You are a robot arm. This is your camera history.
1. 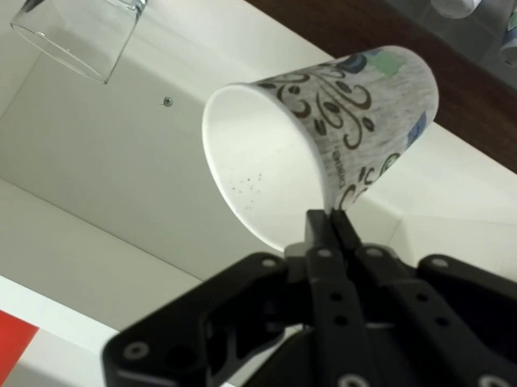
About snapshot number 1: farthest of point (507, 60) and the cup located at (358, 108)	point (507, 60)
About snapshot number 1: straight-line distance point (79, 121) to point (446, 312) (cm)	53.1
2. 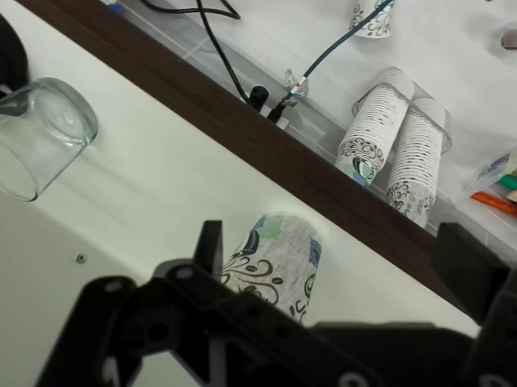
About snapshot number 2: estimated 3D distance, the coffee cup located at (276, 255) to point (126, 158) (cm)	18.0
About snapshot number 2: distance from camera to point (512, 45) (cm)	73.5
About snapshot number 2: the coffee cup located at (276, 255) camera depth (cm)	29.1
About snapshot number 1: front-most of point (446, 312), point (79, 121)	point (446, 312)
